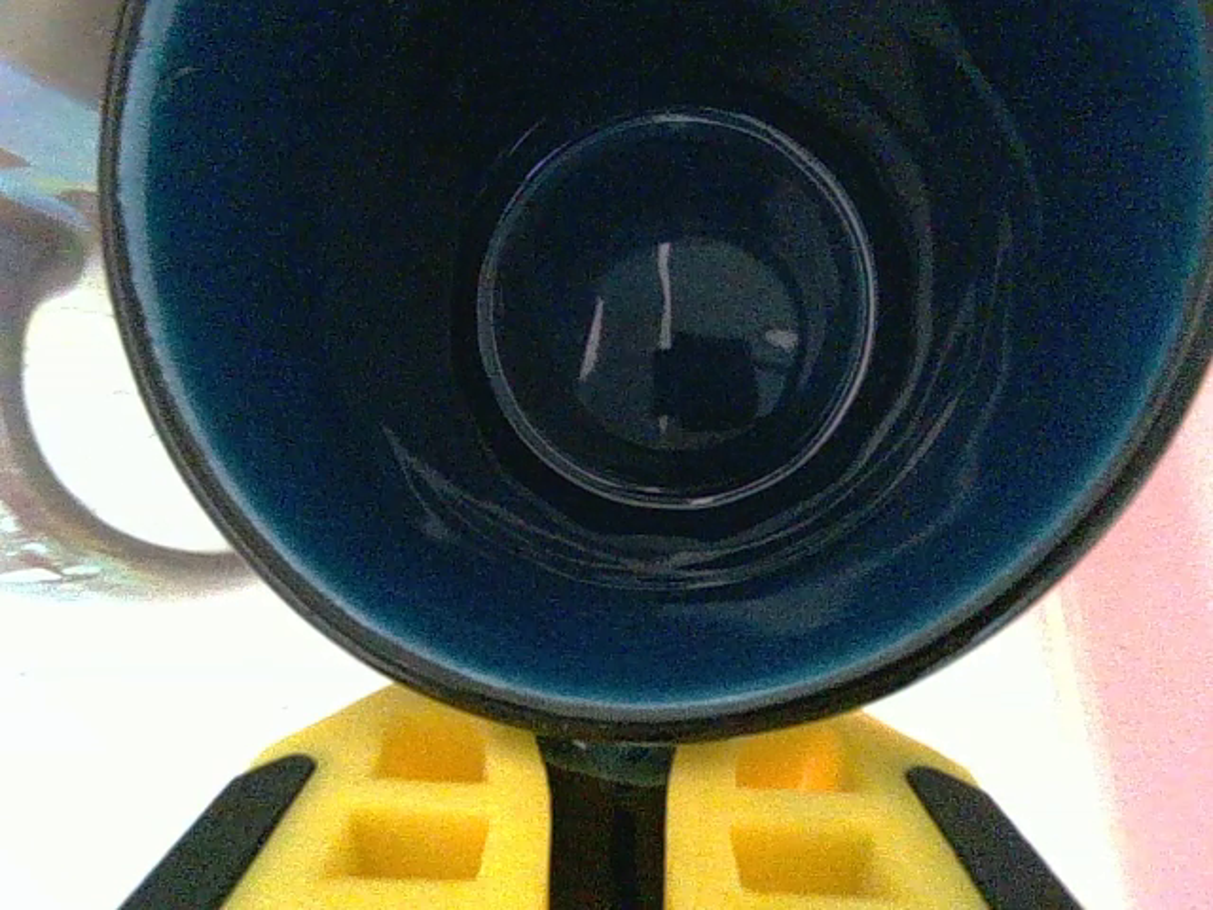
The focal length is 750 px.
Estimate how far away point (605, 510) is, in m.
0.13
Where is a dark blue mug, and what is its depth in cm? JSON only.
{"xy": [654, 368], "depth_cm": 13.7}
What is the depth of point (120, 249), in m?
0.06
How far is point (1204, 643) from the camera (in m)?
0.14
